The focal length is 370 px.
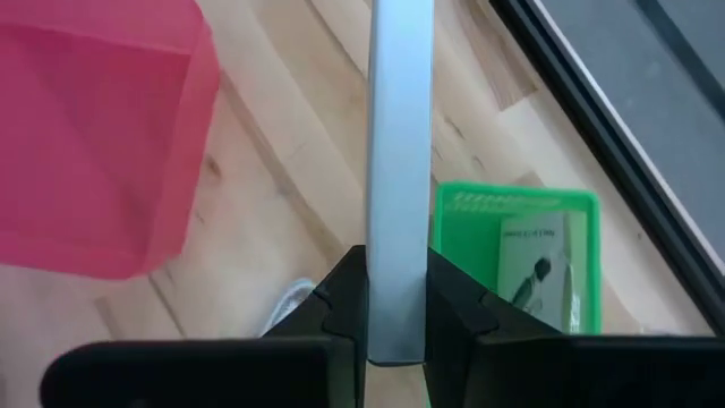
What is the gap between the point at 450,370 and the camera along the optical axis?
0.073m

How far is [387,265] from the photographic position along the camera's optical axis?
0.282 feet

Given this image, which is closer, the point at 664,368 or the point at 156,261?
the point at 664,368

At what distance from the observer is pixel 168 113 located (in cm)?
29.3

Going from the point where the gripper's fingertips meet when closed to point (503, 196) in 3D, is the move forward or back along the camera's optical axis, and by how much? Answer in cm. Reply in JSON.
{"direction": "forward", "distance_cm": 13.7}

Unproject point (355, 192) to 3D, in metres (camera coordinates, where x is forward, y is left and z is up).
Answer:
(0.296, 0.003, 0.009)

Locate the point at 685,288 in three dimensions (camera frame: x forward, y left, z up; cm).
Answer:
(30.2, -27.0, -7.1)

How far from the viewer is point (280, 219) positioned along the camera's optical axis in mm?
290

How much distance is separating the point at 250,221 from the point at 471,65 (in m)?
0.226

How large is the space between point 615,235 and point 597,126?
0.091 m

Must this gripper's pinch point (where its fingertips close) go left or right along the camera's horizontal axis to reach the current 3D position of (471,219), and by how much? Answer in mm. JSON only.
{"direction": "right", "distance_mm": 79}

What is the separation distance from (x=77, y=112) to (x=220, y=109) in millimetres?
111

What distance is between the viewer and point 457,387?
2.75 inches

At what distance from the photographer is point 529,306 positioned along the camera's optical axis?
0.773 feet

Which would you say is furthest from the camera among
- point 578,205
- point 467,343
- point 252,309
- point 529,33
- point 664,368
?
point 529,33

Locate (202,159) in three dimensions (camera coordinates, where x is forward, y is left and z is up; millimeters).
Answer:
(292, 125, 35)

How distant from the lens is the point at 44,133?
286 mm

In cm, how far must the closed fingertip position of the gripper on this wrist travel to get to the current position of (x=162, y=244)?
20.0

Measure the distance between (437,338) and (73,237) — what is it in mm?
307

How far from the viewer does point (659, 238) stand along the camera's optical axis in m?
0.302

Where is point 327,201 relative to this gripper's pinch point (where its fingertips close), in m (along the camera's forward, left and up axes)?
(0.185, 0.035, 0.020)

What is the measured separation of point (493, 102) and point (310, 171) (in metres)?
0.164

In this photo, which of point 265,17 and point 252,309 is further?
point 265,17

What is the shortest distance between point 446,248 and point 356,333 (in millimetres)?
243

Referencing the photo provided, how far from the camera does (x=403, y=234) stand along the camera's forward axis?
87 millimetres

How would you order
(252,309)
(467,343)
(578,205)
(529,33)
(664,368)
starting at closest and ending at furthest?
(664,368) → (467,343) → (578,205) → (252,309) → (529,33)
